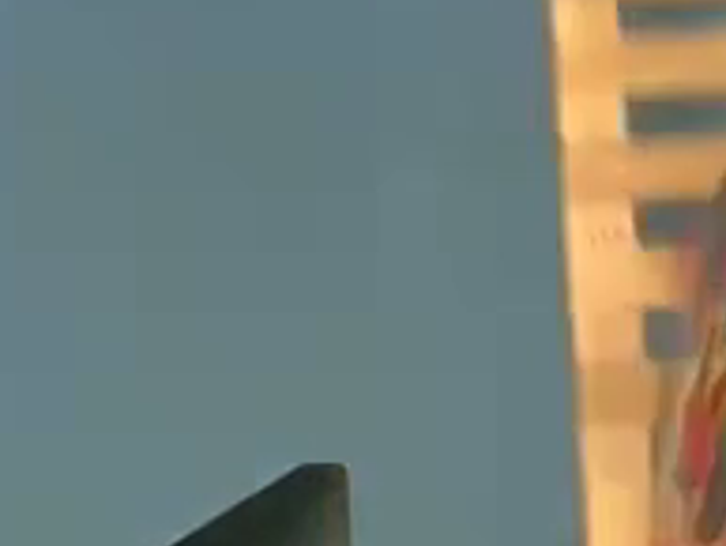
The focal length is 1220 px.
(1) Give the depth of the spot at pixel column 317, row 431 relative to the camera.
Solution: The spot at pixel column 317, row 431 is at a depth of 45.8 cm.
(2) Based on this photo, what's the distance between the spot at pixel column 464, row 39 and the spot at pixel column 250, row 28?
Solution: The direct distance between the spot at pixel column 464, row 39 and the spot at pixel column 250, row 28 works out to 8.4 cm.
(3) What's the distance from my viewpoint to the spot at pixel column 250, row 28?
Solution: Along the camera's viewing axis, the spot at pixel column 250, row 28 is 49.4 cm out.
